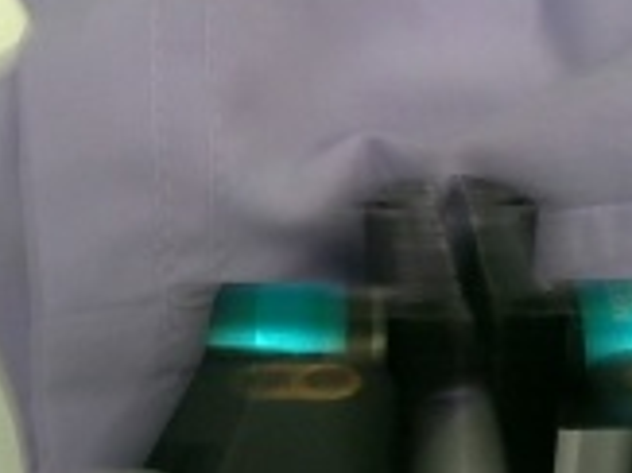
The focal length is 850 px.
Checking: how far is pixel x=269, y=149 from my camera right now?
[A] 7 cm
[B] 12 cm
B
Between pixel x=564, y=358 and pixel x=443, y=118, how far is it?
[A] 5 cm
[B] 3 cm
A
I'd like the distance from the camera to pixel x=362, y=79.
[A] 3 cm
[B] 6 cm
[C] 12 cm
C
